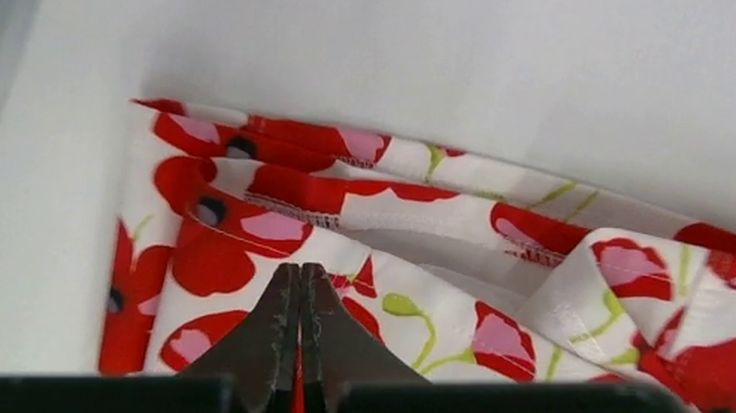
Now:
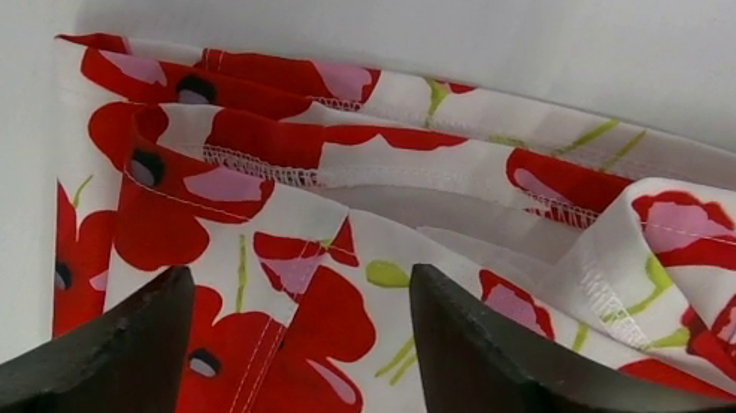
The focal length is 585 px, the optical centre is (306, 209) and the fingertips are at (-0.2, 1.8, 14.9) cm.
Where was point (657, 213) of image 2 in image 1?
[608, 255]
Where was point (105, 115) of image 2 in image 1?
[168, 166]
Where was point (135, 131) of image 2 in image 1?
[201, 181]
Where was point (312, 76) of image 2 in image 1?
[336, 140]
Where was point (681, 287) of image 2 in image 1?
[630, 314]
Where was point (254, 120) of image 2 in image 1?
[292, 173]
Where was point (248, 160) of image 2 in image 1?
[283, 206]
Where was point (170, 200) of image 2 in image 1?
[228, 237]
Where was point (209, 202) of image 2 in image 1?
[260, 239]
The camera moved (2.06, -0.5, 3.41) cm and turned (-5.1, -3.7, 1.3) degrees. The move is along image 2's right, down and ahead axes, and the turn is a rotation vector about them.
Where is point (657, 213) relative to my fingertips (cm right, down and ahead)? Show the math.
In image 1: (608, 255)
Lens distortion: small
Corrected for the turn = (608, 255) rotated by (5.1, 3.7, -1.3) degrees = (657, 196)
Disparity in y = 196 - 213 = -17 px
Pixels from centre = 196 - 209 = -13 px
Depth = (focal length * move down - pixels from centre * move ahead) / disparity = (585 * (-0.5) - (-13) * 3.41) / (-17) = (-292.5 - (-44.33)) / (-17) = -248.17 / (-17) = 14.6 cm
Right of the camera = (x - centre x) * depth / focal length = (657 - 306) * 14.6 / 585 = 8.8 cm
Down from the camera = (y - centre y) * depth / focal length = (213 - 209) * 14.6 / 585 = 0.1 cm
Offset = (right, down, depth) - fingertips = (8.8, 0.1, 14.6) - (-0.2, 1.8, 14.9) = (9.0, -1.7, -0.3) cm
Is that point where the fingertips would close? no
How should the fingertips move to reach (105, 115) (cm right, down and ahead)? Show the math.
In image 1: (168, 166)
Lens distortion: small
Corrected for the turn = (168, 166) rotated by (5.1, 3.7, -1.3) degrees = (205, 117)
Disparity in x = 205 - 105 = 100 px
Pixels from centre = 205 - 306 = -101 px
Depth = (focal length * move right - pixels from centre * move ahead) / disparity = (585 * 2.06 - (-101) * 3.41) / 100 = (1205.1 - (-344.41)) / 100 = 1549.51 / 100 = 15.5 cm
Right of the camera = (x - centre x) * depth / focal length = (105 - 306) * 15.5 / 585 = -5.3 cm
Down from the camera = (y - centre y) * depth / focal length = (115 - 209) * 15.5 / 585 = -2.5 cm
Offset = (right, down, depth) - fingertips = (-5.3, -2.5, 15.5) - (-0.2, 1.8, 14.9) = (-5.1, -4.3, 0.6) cm
Is that point where the fingertips would close? no
